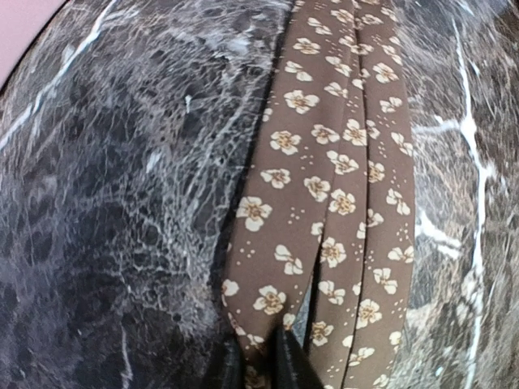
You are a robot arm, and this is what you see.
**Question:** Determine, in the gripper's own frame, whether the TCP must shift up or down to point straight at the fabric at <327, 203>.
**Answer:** up

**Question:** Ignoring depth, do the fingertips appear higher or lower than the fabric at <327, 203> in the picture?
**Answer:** lower

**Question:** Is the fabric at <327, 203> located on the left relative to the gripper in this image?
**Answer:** no

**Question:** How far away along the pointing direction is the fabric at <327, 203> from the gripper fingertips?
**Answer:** roughly 3.1 cm

